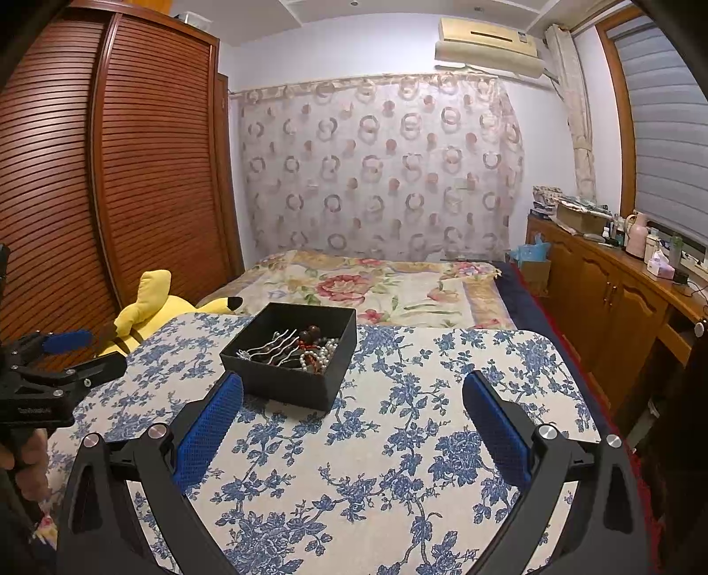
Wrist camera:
* **range to the point at column 402, row 225:** 2.08 metres
* **range to the point at column 297, row 135:** 1.89 metres
* **range to the point at column 231, row 182:** 2.00 metres
* **range to the point at column 298, row 77:** 1.67 metres
